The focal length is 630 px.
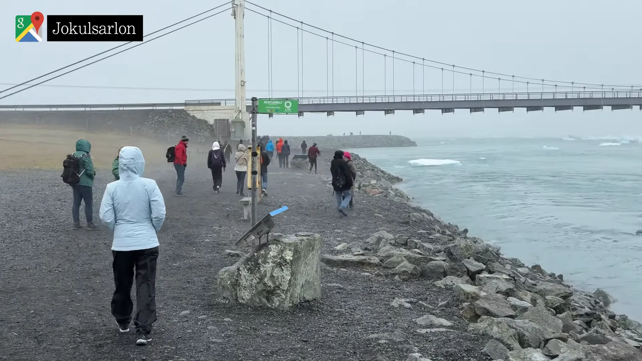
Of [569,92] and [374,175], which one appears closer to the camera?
[374,175]

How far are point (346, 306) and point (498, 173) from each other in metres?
53.0

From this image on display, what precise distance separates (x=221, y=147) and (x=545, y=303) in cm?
2233

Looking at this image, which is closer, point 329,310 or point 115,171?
point 329,310

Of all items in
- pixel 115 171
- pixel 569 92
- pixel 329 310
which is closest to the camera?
pixel 329 310

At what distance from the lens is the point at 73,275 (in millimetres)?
8648

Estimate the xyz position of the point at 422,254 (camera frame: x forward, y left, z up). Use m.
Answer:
(11.25, -1.81, -1.33)

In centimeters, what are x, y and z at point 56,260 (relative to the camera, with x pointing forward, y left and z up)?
(962, 405, -122)

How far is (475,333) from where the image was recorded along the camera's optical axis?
21.9 ft

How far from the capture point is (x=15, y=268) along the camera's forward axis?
9.06 meters

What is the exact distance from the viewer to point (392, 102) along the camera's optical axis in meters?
64.9

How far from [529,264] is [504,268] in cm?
512

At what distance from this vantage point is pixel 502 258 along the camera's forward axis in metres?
14.7

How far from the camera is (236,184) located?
844 inches

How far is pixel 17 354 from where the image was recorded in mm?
5570

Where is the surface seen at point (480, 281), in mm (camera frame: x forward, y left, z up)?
(9602, -2441, -1538)

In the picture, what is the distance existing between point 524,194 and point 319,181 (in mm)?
15428

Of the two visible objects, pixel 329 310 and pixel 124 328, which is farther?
pixel 329 310

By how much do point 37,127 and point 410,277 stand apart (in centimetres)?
5750

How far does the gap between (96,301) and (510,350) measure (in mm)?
4683

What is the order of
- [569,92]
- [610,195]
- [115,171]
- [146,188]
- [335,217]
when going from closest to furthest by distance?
1. [146,188]
2. [115,171]
3. [335,217]
4. [610,195]
5. [569,92]

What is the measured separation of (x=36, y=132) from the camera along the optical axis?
53500 mm

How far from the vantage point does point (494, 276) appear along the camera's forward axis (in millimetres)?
9805
